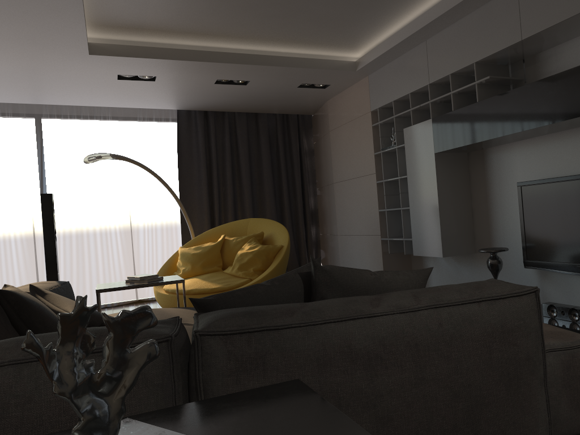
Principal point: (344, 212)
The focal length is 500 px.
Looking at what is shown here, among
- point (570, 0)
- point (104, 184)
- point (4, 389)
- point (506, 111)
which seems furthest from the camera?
point (104, 184)

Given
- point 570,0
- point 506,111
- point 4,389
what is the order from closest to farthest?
point 4,389 < point 570,0 < point 506,111

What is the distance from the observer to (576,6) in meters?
3.13

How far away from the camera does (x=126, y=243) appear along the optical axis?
658 centimetres

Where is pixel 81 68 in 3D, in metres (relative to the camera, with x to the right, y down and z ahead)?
(-2.44, -1.34, 4.62)

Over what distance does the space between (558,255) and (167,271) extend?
3877 millimetres

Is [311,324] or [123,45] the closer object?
[311,324]

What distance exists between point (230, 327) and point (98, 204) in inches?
234

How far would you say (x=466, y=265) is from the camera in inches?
192

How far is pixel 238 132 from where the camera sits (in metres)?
7.02

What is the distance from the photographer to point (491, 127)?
12.7 feet

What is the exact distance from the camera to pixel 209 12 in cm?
407

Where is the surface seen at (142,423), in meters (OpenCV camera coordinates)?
(-0.38, 0.40, 0.94)

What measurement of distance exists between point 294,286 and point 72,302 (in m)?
1.43

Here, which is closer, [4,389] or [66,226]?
[4,389]

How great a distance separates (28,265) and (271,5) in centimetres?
445

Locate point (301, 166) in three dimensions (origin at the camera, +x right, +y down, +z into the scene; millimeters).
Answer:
(-654, -702, 7556)

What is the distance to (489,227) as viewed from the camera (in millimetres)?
4537

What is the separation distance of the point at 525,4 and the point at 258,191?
469cm

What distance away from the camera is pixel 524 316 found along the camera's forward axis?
1.51 metres

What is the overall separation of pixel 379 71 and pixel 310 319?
4424mm

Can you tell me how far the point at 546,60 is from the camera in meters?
3.84

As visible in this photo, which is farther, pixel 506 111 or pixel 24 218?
pixel 24 218
